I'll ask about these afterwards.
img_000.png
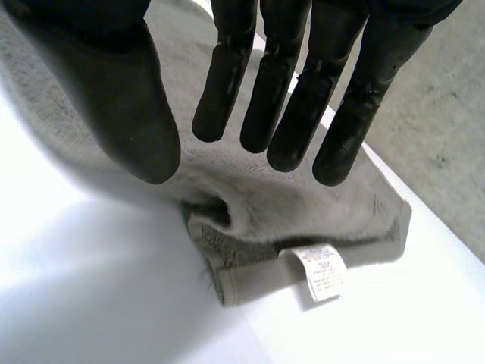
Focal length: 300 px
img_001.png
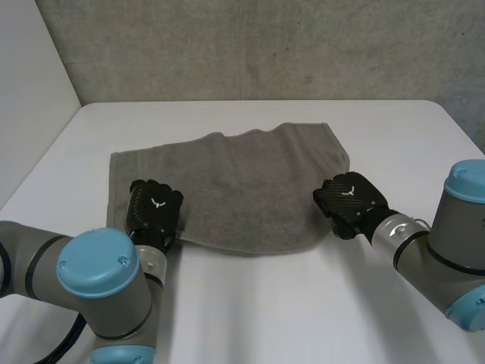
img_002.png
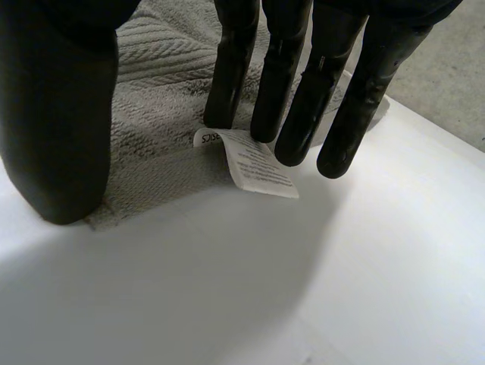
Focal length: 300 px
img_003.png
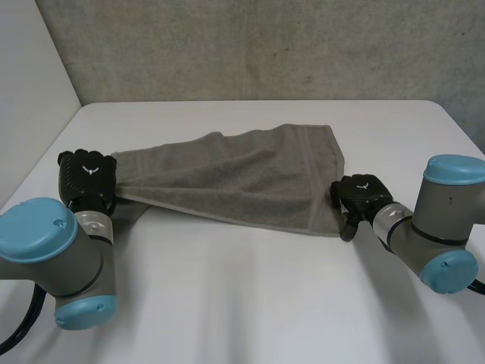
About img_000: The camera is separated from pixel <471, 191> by 526 millimeters.
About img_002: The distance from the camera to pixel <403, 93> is 524 millimeters.
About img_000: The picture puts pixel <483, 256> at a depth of 521 millimeters.
